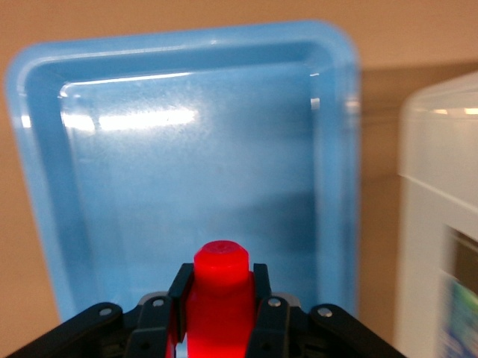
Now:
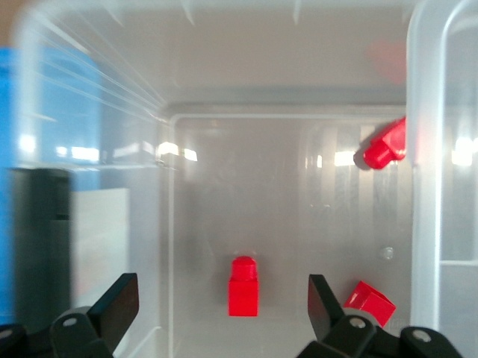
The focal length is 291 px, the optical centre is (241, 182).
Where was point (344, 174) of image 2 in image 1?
out of view
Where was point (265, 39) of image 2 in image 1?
out of view
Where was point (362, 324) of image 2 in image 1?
on the gripper
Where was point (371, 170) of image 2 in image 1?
out of view
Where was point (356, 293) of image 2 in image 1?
out of view
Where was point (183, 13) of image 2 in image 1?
out of view
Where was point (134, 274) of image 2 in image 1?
on the gripper
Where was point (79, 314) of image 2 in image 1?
on the gripper
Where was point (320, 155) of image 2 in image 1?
out of view
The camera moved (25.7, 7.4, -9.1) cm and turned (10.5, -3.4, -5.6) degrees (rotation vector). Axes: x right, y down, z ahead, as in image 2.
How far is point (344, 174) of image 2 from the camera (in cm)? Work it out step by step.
In image 1: out of view, so can't triangulate
Depth by eye ≈ 32.3 cm
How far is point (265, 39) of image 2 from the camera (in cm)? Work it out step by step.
In image 1: out of view, so can't triangulate
Depth by eye ≈ 18.9 cm
